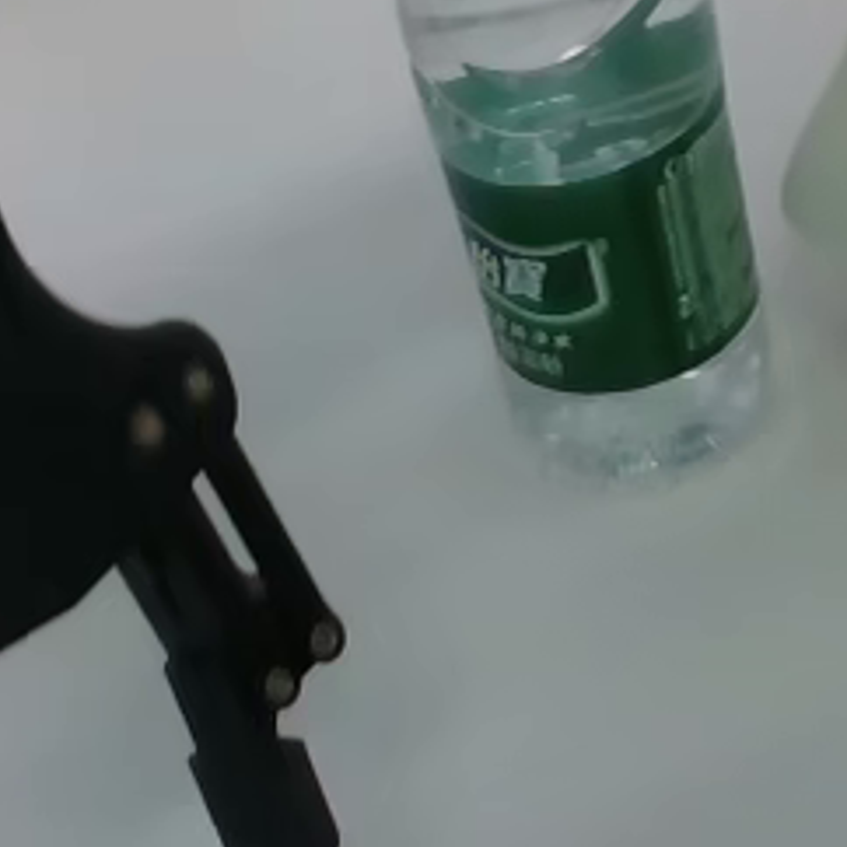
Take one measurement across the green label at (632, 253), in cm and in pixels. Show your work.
True span ≈ 5.5 cm
Endpoints: (485, 296), (748, 221)
Span in pixels = √((748 - 485)² + (296 - 221)²) = 273 px
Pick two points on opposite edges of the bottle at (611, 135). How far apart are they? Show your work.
True span ≈ 5.6 cm
Endpoints: (442, 163), (725, 117)
Span in pixels = √((725 - 442)² + (163 - 117)²) = 287 px
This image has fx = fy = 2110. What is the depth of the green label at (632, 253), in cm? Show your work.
Depth = focal length · true span / span in pixels = 2110 · 5.5 / 273 = 42.5 cm
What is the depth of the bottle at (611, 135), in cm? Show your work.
Depth = focal length · true span / span in pixels = 2110 · 5.6 / 287 = 41.2 cm
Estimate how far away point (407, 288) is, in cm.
53.3
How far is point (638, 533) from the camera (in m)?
0.454
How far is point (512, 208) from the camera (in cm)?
41.2
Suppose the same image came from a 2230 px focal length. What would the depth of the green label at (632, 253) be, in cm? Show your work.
Depth = focal length · true span / span in pixels = 2230 · 5.5 / 273 = 44.9 cm
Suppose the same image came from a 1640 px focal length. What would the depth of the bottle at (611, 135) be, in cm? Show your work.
Depth = focal length · true span / span in pixels = 1640 · 5.6 / 287 = 32.0 cm
